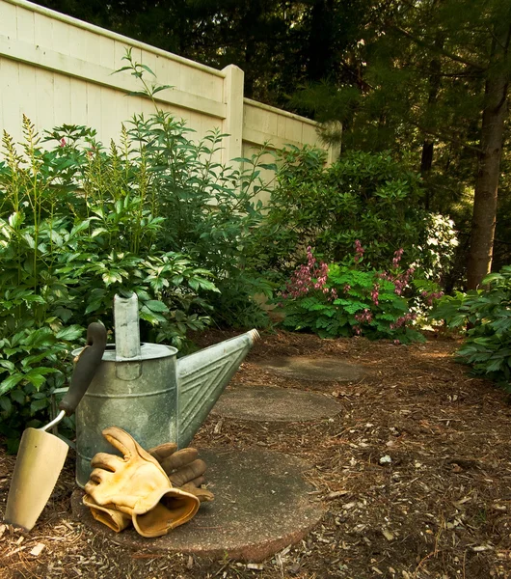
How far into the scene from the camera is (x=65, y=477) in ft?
5.52

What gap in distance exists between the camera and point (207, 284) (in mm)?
2172

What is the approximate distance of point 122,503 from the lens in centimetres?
129

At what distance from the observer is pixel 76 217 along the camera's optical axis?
2.05 metres

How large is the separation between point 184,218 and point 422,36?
13.7 feet

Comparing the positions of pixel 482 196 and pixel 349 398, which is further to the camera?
pixel 482 196

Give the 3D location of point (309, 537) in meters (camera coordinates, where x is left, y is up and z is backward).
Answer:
(-0.15, -0.66, -1.43)

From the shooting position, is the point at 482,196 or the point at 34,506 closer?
the point at 34,506

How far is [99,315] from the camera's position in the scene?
2135 millimetres

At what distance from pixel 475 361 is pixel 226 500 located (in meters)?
1.99

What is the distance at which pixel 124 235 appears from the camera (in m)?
2.27

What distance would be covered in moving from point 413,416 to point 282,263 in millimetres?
2835

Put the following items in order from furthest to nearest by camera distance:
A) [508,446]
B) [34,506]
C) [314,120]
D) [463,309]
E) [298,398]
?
[314,120]
[463,309]
[298,398]
[508,446]
[34,506]

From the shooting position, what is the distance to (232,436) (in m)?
2.08

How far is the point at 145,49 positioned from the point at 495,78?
349cm

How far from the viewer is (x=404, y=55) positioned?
6.09 m

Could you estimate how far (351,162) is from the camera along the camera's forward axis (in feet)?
17.2

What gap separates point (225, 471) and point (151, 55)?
11.8 ft

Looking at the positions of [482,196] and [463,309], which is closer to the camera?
[463,309]

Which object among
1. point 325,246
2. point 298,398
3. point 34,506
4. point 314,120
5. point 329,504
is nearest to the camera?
point 34,506

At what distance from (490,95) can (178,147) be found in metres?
4.18

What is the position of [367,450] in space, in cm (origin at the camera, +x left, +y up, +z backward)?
(-42, -60, -201)

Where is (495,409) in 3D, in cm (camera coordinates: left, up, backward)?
(-113, -56, -253)
